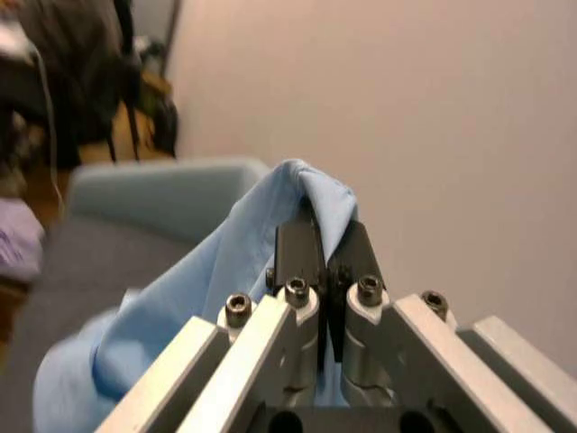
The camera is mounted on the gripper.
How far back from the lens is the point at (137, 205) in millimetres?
roughly 1090 mm
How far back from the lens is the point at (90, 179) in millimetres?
roughly 980 mm
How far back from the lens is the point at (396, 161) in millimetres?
roughly 838 mm
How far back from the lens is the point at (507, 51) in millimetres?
roughly 640 mm
